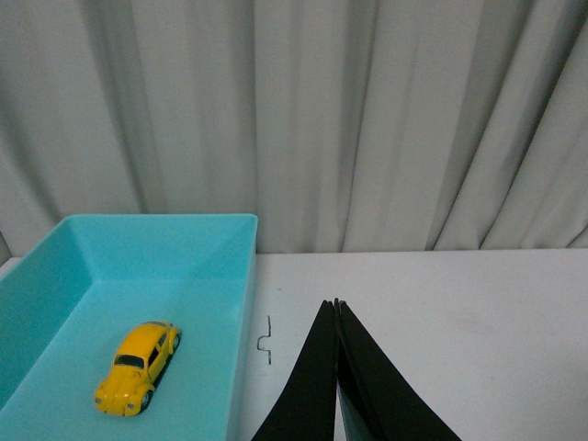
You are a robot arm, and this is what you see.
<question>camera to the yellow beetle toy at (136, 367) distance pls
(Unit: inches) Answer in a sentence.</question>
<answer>From the lens, the yellow beetle toy at (136, 367) is about 13.3 in away.</answer>
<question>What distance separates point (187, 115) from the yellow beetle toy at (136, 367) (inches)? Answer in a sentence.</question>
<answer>distance from point (187, 115) to the yellow beetle toy at (136, 367) is roughly 10.6 in</answer>
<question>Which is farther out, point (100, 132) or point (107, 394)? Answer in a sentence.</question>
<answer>Seen from the camera, of point (100, 132) and point (107, 394) the further one is point (100, 132).</answer>
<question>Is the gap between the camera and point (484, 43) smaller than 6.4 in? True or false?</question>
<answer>false</answer>
